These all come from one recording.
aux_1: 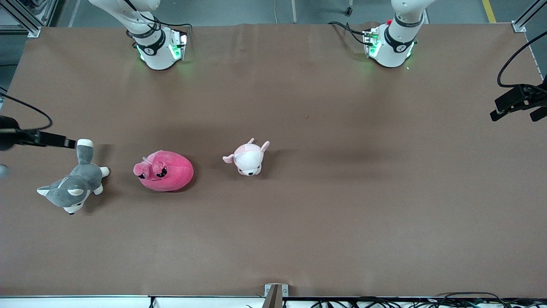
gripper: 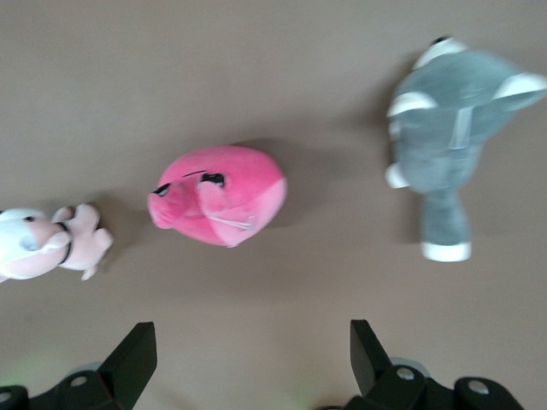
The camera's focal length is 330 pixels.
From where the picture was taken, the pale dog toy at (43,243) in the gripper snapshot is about twenty inches away.
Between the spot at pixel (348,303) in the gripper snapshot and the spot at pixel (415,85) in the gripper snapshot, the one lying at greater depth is the spot at pixel (348,303) in the gripper snapshot.
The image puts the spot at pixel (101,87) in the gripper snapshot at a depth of twenty-one inches.
